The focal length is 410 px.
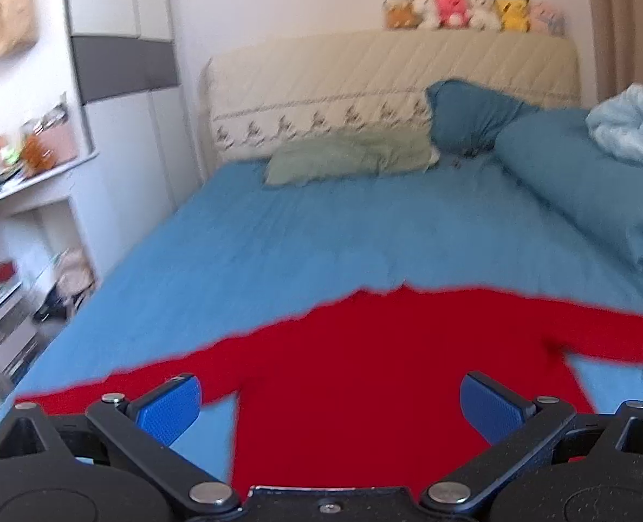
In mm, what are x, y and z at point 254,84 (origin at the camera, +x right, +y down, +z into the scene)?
(-319, -841, 1775)

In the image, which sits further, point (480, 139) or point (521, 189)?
point (480, 139)

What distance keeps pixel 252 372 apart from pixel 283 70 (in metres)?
1.59

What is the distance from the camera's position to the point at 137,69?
1.42 metres

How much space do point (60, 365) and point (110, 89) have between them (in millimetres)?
1070

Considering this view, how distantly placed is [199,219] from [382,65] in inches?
43.37

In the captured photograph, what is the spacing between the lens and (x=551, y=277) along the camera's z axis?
690 mm

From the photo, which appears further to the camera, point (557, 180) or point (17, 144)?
point (17, 144)

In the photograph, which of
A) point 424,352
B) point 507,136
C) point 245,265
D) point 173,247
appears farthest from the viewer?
point 507,136

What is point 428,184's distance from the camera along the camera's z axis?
130.7cm

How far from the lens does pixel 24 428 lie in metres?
0.07

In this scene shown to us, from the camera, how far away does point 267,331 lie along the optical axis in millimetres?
668

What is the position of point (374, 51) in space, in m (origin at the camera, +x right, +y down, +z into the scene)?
(0.238, -0.971, 1.678)

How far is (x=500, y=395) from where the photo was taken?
0.11 metres

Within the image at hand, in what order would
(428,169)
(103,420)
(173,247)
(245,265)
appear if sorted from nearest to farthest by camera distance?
1. (103,420)
2. (245,265)
3. (173,247)
4. (428,169)

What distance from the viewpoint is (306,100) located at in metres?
1.77

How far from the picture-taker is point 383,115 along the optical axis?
5.752 feet

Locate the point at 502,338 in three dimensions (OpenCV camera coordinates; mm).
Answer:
(272, 114, 557)

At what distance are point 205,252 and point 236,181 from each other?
670mm

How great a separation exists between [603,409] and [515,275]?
0.36 meters

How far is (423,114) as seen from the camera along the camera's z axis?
1.73 meters

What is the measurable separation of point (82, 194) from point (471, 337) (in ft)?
3.62
